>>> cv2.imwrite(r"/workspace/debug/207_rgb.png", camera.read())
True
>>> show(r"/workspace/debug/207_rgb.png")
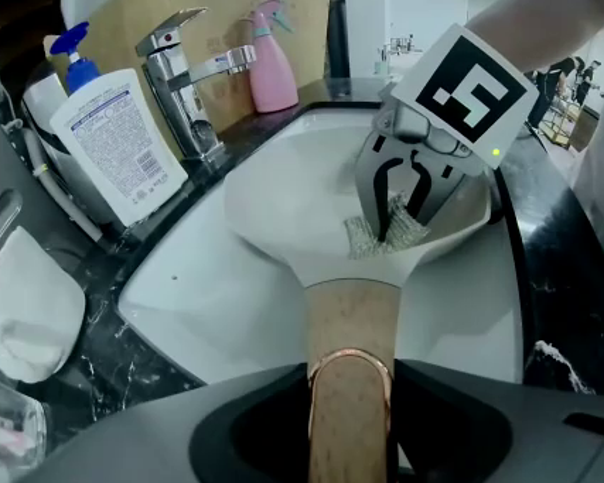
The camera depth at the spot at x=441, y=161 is 156 mm.
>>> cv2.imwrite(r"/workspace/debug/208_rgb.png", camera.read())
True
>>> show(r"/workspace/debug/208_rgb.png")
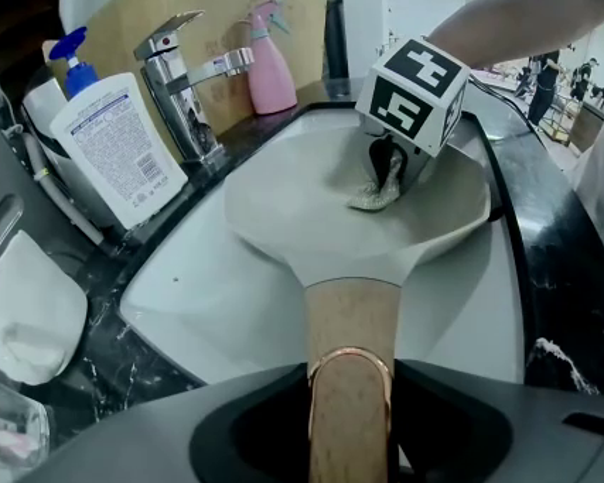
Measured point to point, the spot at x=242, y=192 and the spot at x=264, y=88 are 242 mm apart.
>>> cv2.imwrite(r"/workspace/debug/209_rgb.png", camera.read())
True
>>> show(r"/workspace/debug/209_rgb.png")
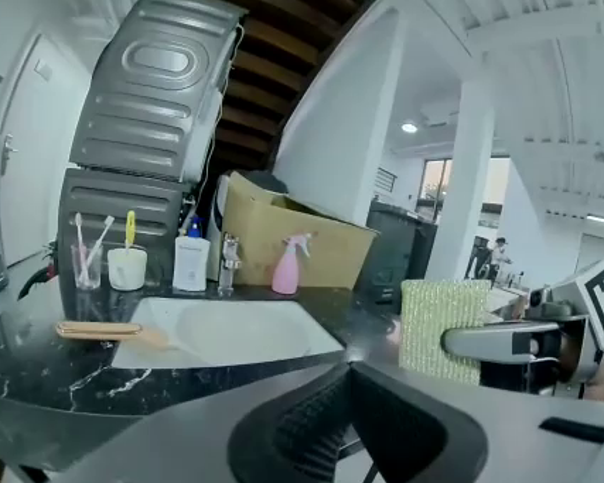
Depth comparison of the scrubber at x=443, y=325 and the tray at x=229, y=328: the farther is the tray.
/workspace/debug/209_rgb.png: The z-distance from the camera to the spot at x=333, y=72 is 1667 mm.
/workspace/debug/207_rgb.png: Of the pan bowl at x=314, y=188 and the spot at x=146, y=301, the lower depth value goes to the spot at x=146, y=301.
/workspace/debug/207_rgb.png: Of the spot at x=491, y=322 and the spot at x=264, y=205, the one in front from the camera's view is the spot at x=491, y=322.
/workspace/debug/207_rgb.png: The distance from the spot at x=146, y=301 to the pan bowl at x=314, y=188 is 246 mm.
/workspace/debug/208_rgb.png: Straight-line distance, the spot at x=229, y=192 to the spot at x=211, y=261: 85 mm.
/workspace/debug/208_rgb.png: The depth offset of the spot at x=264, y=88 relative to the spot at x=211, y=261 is 146 mm.
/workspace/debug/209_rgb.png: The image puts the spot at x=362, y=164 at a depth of 1118 mm.
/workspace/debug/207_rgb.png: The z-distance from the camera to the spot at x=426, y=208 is 187 mm.
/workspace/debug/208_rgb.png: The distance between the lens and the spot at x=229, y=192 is 248 mm.
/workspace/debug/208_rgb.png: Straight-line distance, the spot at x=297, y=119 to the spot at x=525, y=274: 405 mm.
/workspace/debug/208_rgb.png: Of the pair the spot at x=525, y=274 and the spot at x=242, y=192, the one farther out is the spot at x=242, y=192.
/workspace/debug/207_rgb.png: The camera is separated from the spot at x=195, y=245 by 224 mm.
